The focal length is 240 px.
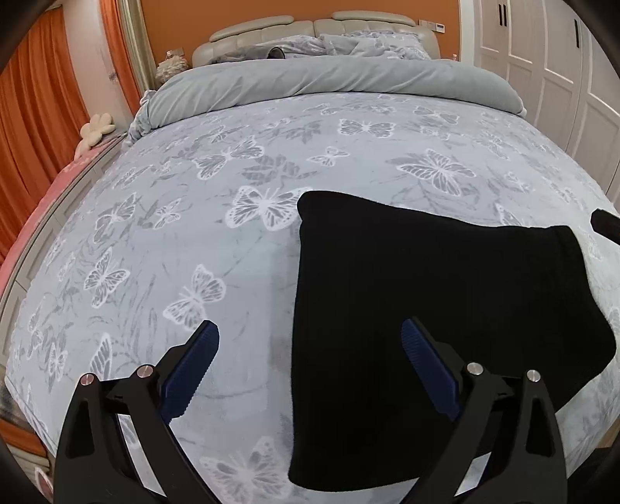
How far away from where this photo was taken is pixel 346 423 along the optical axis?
0.403ft

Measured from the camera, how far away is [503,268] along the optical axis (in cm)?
17.2

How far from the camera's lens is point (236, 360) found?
180 mm

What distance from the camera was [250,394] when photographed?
160mm

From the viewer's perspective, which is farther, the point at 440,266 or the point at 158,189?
the point at 158,189

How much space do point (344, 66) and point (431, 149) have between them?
56.9 centimetres

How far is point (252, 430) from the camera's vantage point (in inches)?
5.51

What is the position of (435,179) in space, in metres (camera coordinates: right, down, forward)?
(0.189, -0.108, 0.309)

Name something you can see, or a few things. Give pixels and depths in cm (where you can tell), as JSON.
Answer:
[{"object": "rolled grey duvet", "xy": [329, 83], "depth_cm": 69.1}, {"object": "orange curtain", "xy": [35, 104]}, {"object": "padded headboard", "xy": [310, 28]}, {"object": "butterfly-print bed cover", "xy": [232, 271], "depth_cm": 24.3}, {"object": "black pants", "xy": [445, 330], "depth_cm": 15.2}]

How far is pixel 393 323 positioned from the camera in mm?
162

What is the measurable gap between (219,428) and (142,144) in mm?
995

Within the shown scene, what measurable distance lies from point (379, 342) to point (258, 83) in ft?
3.02

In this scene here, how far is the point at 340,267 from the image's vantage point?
0.20m

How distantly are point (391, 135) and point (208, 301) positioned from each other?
44.1 centimetres

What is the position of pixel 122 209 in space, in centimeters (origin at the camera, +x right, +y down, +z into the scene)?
(-38.3, -8.7, 37.7)

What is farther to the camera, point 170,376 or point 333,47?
point 333,47

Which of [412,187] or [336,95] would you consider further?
[336,95]

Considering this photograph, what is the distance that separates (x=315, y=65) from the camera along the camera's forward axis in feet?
2.24
